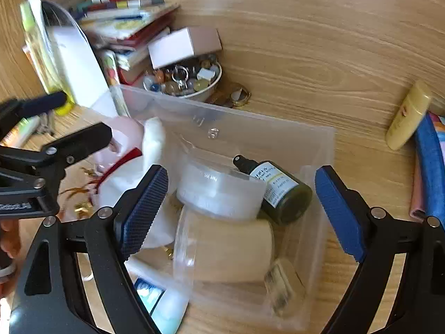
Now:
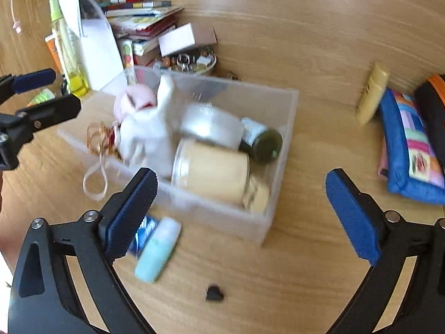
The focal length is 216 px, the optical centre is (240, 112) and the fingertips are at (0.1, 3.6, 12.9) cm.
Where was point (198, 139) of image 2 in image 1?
[203, 214]
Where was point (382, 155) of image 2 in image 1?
[415, 192]
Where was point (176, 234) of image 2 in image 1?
[184, 308]
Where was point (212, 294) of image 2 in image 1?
out of view
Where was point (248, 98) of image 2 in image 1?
[266, 133]
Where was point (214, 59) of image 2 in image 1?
[219, 71]
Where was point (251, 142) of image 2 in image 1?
[275, 203]
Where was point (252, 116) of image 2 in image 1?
[273, 158]
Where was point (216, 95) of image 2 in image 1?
[222, 119]
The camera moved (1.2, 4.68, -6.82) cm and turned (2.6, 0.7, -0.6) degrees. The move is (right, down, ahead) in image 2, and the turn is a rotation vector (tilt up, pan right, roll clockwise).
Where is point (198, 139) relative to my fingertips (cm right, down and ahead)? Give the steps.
In image 1: (203, 214)
Lens distortion: large, but it mostly cancels out here
With the camera's turn undone = (203, 214) rotated by (-2.6, -0.7, 0.6) degrees = (198, 226)
Disparity in y = 226 - 139 = 87 px
Pixels from centre = 226 - 112 = 114 px
Depth = (focal length * move down - pixels from centre * move ahead) / disparity = (216 * 4.68 - 114 * (-6.82)) / 87 = (1010.88 - (-777.48)) / 87 = 1788.36 / 87 = 20.6 cm
Right of the camera = (x - centre x) * depth / focal length = (198 - 240) * 20.6 / 216 = -4.0 cm
Down from the camera = (y - centre y) * depth / focal length = (139 - 112) * 20.6 / 216 = 2.6 cm
From the fingertips = (right, down, depth) - fingertips = (-4.0, 2.6, 20.6) - (0.1, 3.6, 12.9) = (-4.1, -1.0, 7.7) cm
Between the fingers? no
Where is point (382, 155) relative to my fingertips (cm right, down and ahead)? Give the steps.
In image 1: (415, 192)
Lens distortion: too large to triangulate
Depth by eye ~ 25.8 cm
Right of the camera ~ 20.4 cm
Down from the camera ~ 6.2 cm
From the fingertips = (right, down, depth) - fingertips = (20.4, 6.2, 25.8) - (0.1, 3.6, 12.9) = (20.3, 2.6, 12.9) cm
Between the fingers? no
